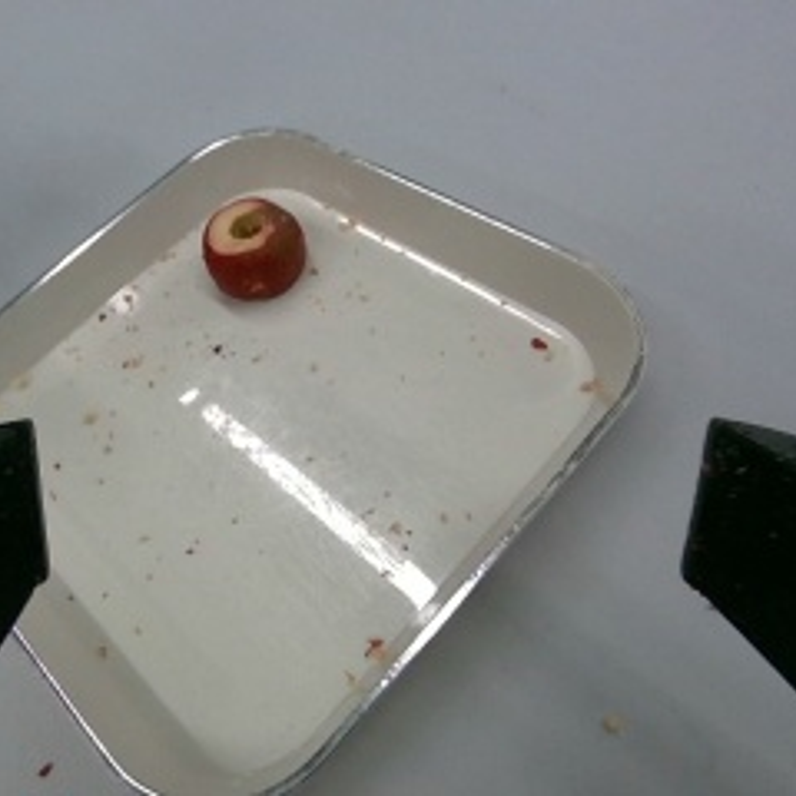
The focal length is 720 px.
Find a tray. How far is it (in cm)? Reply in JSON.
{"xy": [310, 446], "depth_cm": 17.9}
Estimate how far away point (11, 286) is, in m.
0.244
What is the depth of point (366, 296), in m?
0.200
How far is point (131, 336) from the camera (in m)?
0.213
